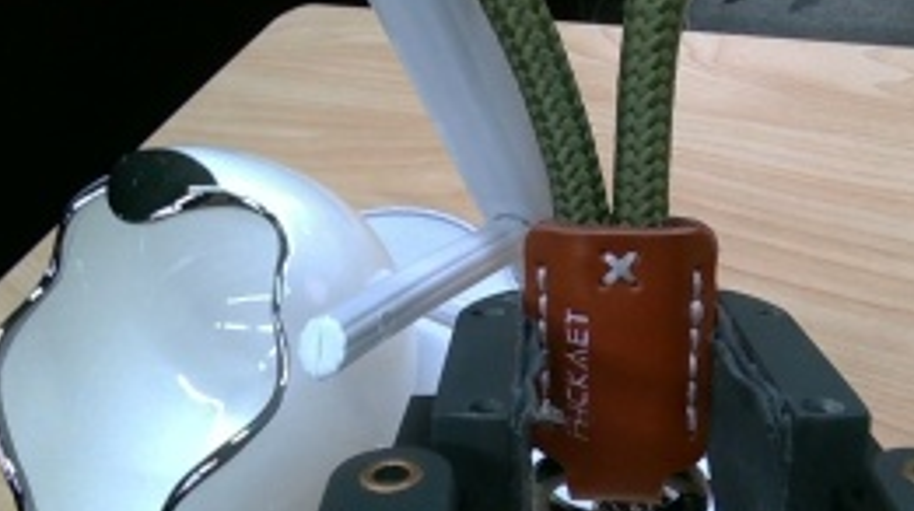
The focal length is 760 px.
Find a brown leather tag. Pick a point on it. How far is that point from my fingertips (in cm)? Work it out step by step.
Where the fingertips would meet: pixel (615, 358), depth ≈ 11.2 cm
Brown leather tag: pixel (621, 281), depth ≈ 8.5 cm
Ahead = object depth - fingertip depth = 8.5 - 11.2 = -2.7 cm
Right of the fingertips ≈ -0.1 cm
Down from the fingertips ≈ -1.0 cm
Total distance = √(ahead² + right² + down²) = √((-2.7)² + (-0.1)² + (-1.0)²) = 2.9 cm
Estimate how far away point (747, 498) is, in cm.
8.1
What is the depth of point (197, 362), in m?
0.280
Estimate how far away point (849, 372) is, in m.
0.245
